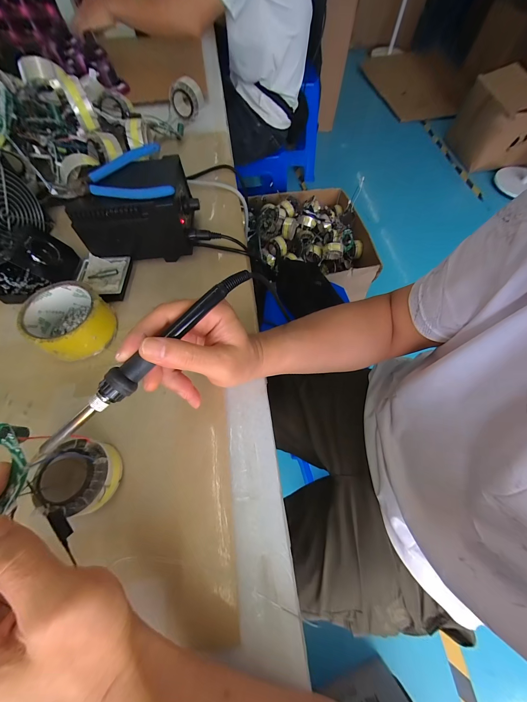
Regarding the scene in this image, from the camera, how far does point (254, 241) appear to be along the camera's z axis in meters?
0.841

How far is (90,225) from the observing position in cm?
32.5

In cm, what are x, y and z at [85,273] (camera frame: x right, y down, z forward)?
(-24.8, -10.9, 35.6)

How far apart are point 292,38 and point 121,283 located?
0.986 metres

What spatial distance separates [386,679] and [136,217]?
1150 millimetres

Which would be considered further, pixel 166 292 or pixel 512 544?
pixel 166 292

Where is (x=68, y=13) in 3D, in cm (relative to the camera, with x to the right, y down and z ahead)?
(-55.9, -96.7, 73.1)

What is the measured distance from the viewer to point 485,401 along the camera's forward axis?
0.817 ft

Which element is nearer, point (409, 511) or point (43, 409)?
point (43, 409)

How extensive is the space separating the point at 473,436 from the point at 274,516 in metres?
0.219

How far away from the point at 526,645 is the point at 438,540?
0.314ft

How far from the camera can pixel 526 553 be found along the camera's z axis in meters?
0.216

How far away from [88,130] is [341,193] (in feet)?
2.913

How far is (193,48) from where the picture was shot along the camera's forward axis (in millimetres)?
623

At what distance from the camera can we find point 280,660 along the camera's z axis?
0.674ft

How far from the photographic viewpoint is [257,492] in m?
0.256

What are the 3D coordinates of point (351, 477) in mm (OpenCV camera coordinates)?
(139, 200, 404)

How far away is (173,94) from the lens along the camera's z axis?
20.96 inches

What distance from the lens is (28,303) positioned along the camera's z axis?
11.70 inches

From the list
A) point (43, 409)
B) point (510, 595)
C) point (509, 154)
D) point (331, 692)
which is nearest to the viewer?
point (510, 595)

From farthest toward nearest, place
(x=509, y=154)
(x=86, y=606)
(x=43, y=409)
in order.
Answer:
(x=509, y=154), (x=43, y=409), (x=86, y=606)

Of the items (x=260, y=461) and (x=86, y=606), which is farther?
(x=260, y=461)

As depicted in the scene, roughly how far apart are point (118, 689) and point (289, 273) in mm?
616
